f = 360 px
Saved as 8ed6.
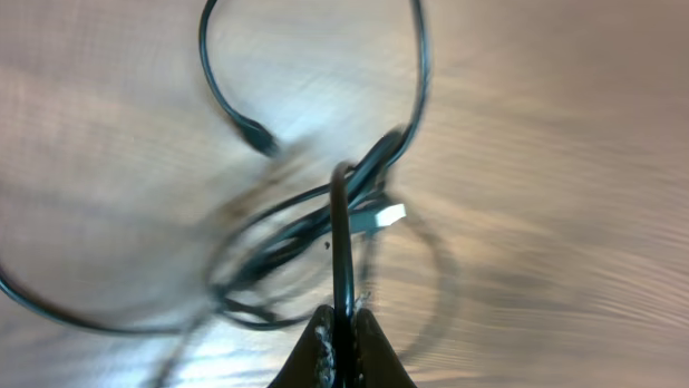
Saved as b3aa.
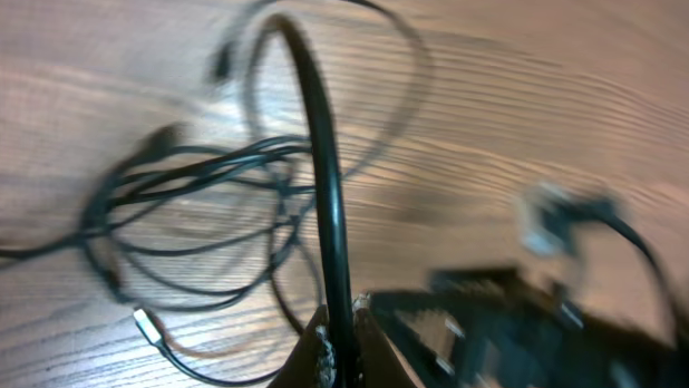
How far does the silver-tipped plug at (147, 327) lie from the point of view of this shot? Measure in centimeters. About 28.7 centimeters
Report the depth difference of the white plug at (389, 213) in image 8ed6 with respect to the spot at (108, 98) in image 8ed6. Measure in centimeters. About 7.5 centimeters
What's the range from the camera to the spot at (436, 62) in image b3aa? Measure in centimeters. About 36.2 centimeters
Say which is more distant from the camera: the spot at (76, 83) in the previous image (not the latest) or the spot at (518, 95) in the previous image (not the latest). The spot at (518, 95) in the previous image (not the latest)
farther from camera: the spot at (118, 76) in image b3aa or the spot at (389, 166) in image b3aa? The spot at (389, 166) in image b3aa
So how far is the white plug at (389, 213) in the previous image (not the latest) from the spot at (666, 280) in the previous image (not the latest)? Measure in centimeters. About 40.4 centimeters
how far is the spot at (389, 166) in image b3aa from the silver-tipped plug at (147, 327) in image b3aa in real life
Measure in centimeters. About 25.1 centimeters
